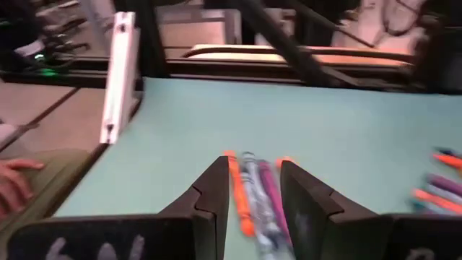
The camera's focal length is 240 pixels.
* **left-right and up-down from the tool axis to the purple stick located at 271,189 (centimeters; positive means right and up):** (2.0, -5.7)
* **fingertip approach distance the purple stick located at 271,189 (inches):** 2.7
